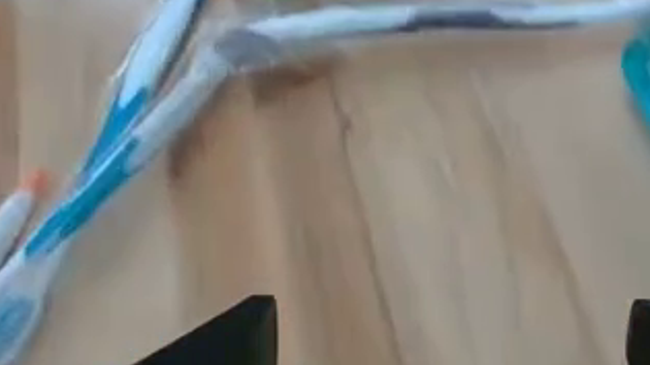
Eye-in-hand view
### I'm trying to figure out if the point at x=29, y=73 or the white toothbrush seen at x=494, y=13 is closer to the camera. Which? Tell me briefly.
Going with the white toothbrush seen at x=494, y=13.

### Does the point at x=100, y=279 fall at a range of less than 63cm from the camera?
Yes

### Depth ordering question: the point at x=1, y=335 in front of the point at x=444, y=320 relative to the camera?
No

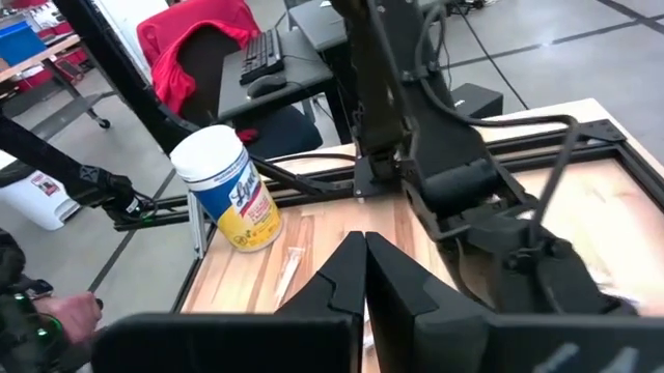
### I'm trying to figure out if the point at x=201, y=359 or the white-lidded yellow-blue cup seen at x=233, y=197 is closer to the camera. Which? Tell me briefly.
Going with the point at x=201, y=359.

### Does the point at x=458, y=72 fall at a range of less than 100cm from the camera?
No

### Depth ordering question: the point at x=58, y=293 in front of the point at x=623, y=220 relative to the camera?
No

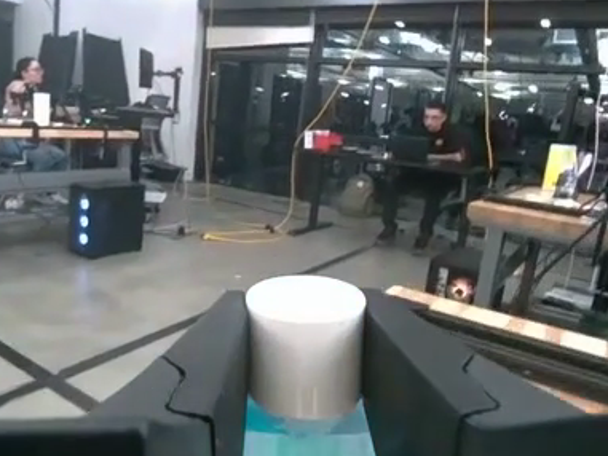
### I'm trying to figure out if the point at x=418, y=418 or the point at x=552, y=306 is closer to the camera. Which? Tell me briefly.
Going with the point at x=418, y=418.

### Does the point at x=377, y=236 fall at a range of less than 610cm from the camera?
Yes

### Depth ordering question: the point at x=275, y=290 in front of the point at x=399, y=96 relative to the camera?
Yes

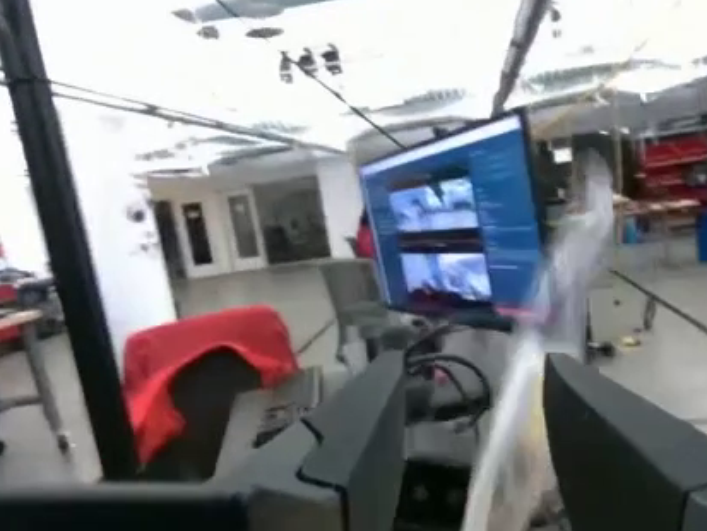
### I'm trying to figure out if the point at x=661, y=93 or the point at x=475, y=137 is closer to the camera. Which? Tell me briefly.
Going with the point at x=475, y=137.

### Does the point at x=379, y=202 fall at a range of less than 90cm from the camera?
No

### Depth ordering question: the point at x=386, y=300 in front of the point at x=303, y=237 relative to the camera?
Yes

